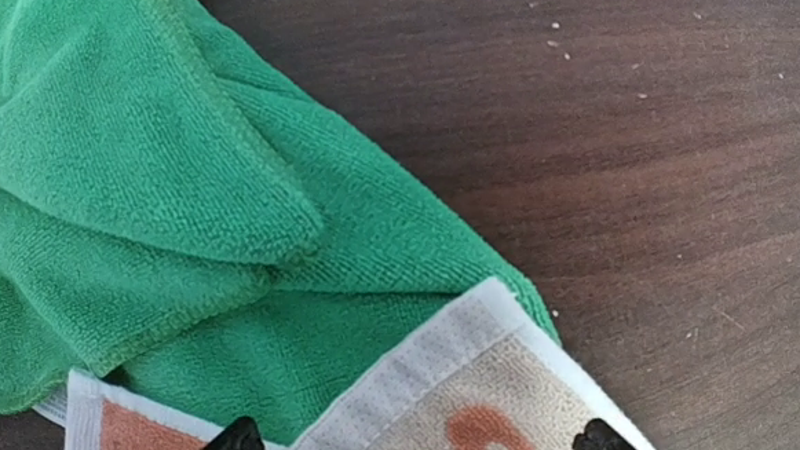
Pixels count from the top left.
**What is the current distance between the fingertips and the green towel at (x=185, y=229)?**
2.9 inches.

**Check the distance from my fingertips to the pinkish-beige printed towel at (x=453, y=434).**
0.7 inches.

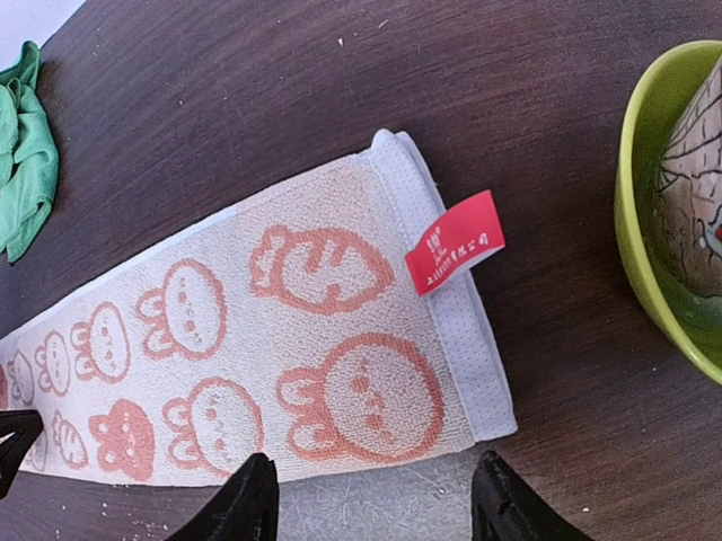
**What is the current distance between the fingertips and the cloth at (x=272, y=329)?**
3.4 inches.

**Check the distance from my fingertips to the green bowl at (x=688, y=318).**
4.2 inches.

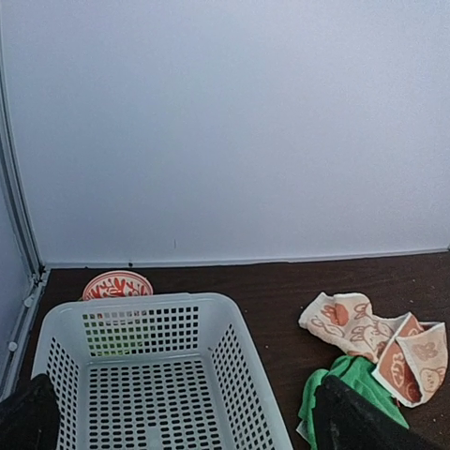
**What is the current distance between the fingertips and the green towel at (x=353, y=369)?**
16.7 inches.

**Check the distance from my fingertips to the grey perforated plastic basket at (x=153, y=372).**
14.9 inches.

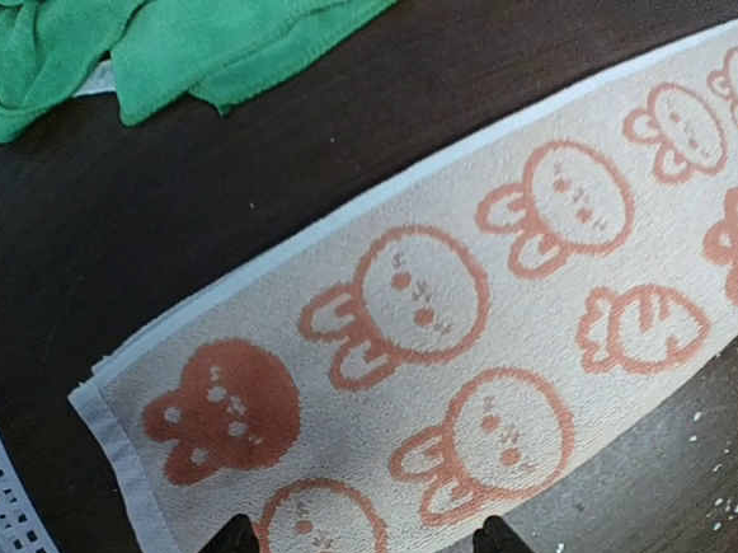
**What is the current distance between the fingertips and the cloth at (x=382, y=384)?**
2.6 inches.

